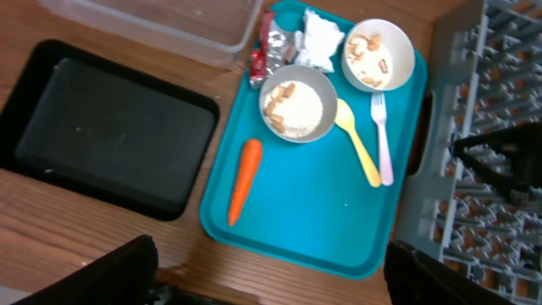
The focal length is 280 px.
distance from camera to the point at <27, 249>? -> About 15.1 inches
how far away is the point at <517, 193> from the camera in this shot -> About 8.3 inches
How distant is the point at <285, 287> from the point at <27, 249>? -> About 14.8 inches
